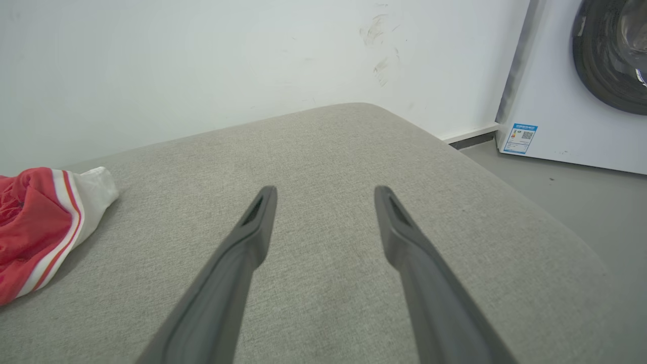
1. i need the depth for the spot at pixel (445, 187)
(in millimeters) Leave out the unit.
279
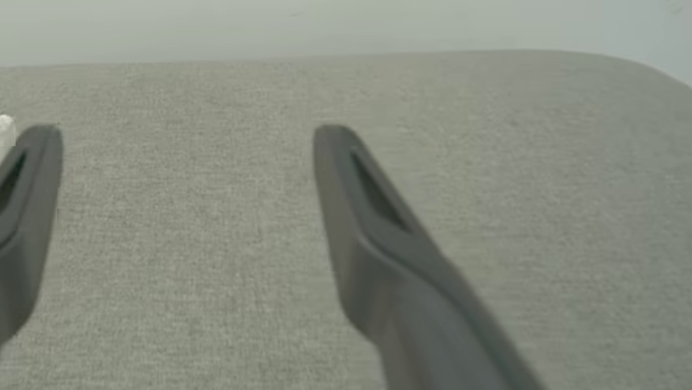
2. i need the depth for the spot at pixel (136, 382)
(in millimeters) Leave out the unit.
238
